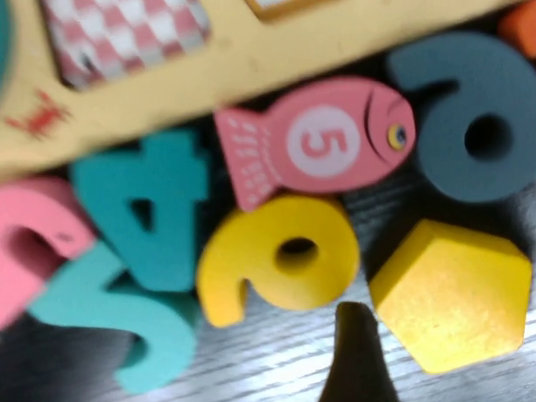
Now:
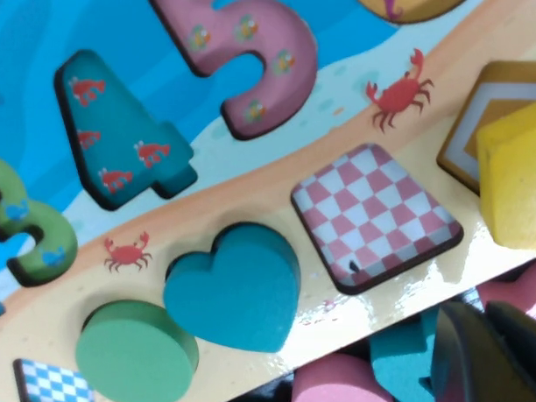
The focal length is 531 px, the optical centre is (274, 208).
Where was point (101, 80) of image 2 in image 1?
out of view
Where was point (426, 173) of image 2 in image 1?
out of view
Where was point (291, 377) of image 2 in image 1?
out of view
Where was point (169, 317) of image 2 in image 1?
out of view
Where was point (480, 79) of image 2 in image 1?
out of view
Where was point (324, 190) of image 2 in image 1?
out of view
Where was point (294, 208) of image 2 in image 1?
out of view
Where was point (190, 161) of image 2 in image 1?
out of view
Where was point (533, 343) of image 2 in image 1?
on the gripper
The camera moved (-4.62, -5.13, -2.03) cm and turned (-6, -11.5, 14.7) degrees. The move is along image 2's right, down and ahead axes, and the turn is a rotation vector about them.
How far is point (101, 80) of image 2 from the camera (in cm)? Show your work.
Match in image 1: out of view, so can't triangulate
Estimated depth ≈ 12.2 cm
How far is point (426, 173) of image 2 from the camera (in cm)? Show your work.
Match in image 1: out of view, so can't triangulate
Estimated depth ≈ 12.2 cm
